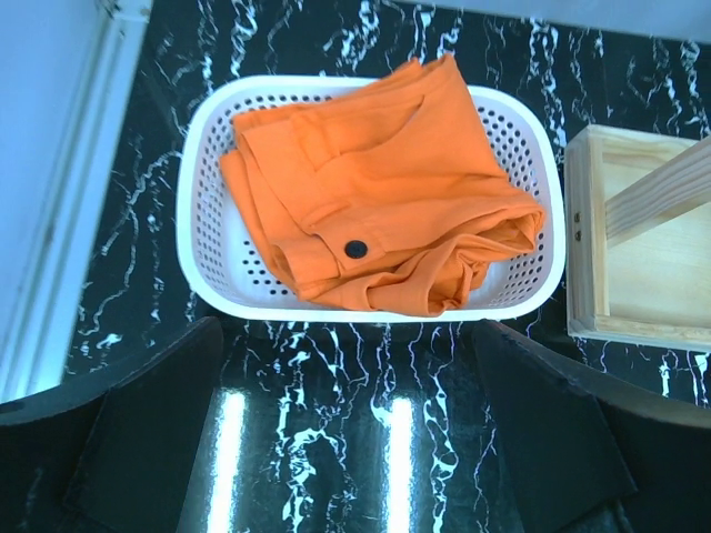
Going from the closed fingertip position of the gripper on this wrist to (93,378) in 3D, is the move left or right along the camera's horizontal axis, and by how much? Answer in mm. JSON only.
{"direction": "left", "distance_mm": 53}

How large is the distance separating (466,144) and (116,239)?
0.374 metres

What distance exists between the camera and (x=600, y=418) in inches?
3.01

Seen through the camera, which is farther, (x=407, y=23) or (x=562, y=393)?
(x=407, y=23)

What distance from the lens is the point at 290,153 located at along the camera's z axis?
0.436 meters

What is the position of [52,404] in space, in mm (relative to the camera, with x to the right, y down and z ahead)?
(-51, 23, 72)

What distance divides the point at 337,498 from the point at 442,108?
0.380 meters

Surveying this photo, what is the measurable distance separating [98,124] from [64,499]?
0.549m

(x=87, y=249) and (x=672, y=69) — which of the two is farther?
(x=672, y=69)

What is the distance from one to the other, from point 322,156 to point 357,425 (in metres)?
0.278

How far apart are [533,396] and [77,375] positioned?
449 millimetres

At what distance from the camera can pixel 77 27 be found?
52.2 cm

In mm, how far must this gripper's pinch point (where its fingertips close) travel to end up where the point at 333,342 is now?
306

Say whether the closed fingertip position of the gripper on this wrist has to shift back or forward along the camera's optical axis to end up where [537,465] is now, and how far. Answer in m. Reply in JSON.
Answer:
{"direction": "back", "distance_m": 0.048}

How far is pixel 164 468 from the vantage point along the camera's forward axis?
100 millimetres

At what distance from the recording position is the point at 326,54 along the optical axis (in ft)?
1.762

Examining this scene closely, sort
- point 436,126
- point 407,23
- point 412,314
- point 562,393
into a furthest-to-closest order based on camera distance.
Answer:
point 407,23
point 436,126
point 412,314
point 562,393

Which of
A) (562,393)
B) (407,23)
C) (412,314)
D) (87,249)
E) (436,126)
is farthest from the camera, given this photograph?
(407,23)

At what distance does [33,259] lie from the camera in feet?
1.554

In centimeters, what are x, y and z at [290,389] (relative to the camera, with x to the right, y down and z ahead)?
(-6.7, 11.9, 43.3)

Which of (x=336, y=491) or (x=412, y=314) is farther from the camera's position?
(x=336, y=491)

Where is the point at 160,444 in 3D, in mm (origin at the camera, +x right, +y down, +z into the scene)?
(-45, 40, 98)

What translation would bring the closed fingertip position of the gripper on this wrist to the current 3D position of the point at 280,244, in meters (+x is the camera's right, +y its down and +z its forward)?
(-0.066, -0.042, 0.238)

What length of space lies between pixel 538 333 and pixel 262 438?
0.309 m

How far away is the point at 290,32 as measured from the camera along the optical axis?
541 mm

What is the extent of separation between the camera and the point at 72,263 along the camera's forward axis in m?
0.452

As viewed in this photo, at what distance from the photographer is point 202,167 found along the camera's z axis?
0.408 m
